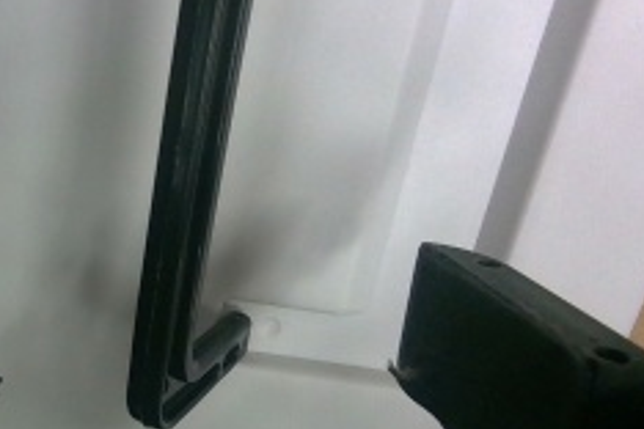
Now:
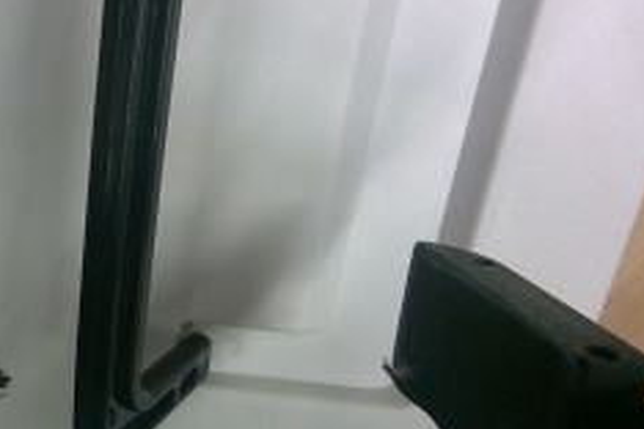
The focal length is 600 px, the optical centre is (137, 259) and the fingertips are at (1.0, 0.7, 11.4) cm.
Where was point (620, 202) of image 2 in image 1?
out of view
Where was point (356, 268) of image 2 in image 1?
[397, 253]
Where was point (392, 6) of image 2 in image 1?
out of view
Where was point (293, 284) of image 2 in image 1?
[335, 266]
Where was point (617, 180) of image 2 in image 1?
out of view
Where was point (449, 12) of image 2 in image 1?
out of view
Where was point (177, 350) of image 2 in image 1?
[217, 328]
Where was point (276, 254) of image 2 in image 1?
[321, 235]
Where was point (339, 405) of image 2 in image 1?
[373, 388]
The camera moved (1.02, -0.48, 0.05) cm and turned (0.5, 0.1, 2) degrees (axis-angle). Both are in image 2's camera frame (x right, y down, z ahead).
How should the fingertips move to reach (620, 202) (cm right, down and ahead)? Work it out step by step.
Match in image 1: out of view, so can't triangulate
Depth by eye ≈ 13.0 cm
Right of the camera = (x − centre x) × depth / focal length = (620 − 137) × 13.0 / 600 = 10.5 cm
Down from the camera = (y − centre y) × depth / focal length = (202 − 259) × 13.0 / 600 = -1.2 cm
Offset = (right, down, depth) − fingertips = (10.5, -1.2, 13.0) − (1.0, 0.7, 11.4) = (9.5, -1.9, 1.6) cm
Would closing now pinch that exact spot? no
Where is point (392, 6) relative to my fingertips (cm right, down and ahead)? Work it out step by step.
Match in image 1: out of view, so can't triangulate
Depth by eye ≈ 12.4 cm
Right of the camera = (x − centre x) × depth / focal length = (392 − 137) × 12.4 / 600 = 5.3 cm
Down from the camera = (y − centre y) × depth / focal length = (6 − 259) × 12.4 / 600 = -5.2 cm
Offset = (right, down, depth) − fingertips = (5.3, -5.2, 12.4) − (1.0, 0.7, 11.4) = (4.3, -5.9, 1.0) cm
Would closing now pinch that exact spot? no
